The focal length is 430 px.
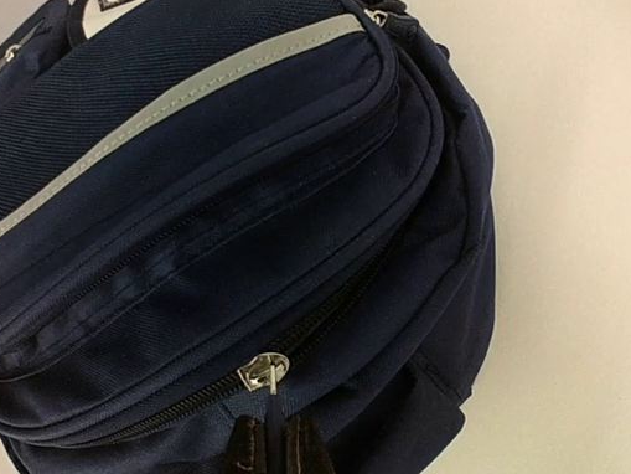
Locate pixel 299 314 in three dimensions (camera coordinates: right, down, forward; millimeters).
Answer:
(-5, 23, 123)

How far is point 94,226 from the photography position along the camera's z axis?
0.414 feet

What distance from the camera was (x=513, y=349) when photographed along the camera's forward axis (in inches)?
7.91

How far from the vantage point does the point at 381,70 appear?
141 millimetres

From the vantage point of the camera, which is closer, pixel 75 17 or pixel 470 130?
pixel 470 130

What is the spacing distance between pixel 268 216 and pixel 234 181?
0.048 feet

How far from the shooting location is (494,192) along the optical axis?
0.772 feet

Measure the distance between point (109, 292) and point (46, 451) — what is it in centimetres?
7.8

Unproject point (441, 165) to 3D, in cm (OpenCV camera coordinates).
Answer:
(4.3, -2.4, 14.0)

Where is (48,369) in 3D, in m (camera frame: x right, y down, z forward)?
(-0.093, 0.048, 0.126)

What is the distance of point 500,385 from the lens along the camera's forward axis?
19.7 centimetres

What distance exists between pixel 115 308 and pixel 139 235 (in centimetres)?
2.6

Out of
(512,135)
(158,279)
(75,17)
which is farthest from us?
(512,135)

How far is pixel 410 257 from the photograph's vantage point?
13.1 centimetres

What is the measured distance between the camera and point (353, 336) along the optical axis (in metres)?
0.123

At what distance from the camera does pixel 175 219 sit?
12.4cm

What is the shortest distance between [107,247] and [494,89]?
0.252 m

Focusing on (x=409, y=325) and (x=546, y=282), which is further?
(x=546, y=282)

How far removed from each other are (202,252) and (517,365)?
0.167 metres

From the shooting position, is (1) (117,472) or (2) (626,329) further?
(2) (626,329)

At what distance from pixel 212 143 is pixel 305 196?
0.034 metres

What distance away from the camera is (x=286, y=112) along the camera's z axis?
0.133 meters

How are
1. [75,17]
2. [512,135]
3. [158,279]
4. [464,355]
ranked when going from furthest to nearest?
[512,135]
[75,17]
[464,355]
[158,279]
